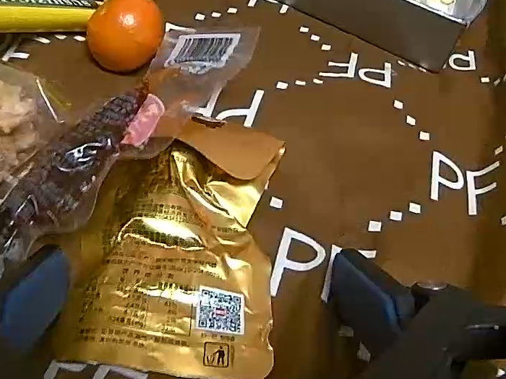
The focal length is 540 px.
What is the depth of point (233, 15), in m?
0.268
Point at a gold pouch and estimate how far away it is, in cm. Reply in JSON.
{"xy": [172, 294], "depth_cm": 14.1}
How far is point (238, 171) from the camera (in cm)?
17.5
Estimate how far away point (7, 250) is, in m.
0.148
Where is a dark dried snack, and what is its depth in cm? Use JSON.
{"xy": [63, 174], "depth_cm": 16.6}
